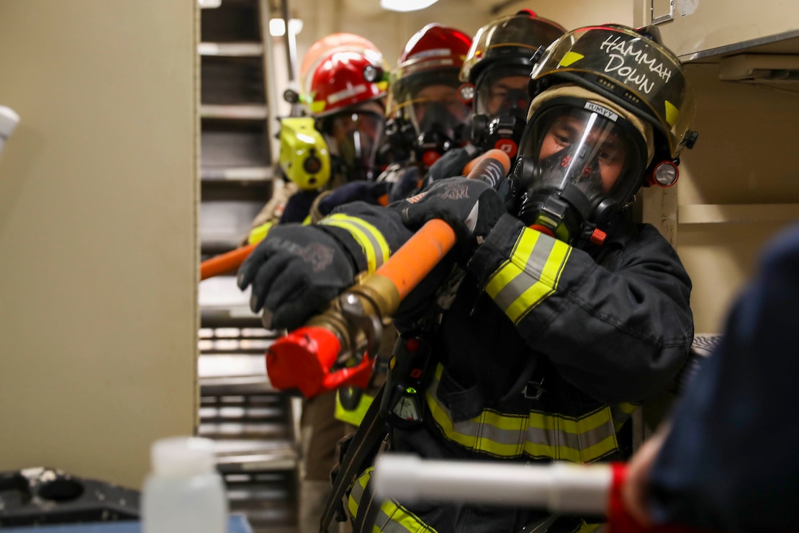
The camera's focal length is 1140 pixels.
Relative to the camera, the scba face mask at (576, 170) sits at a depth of 78.3 in.
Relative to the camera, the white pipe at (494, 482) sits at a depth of 46.9 in.
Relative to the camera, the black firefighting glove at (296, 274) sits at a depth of 60.0 in.
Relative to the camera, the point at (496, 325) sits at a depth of 78.7 in.
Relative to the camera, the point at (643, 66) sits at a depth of 79.0 in.
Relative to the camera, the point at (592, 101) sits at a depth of 78.8 in.
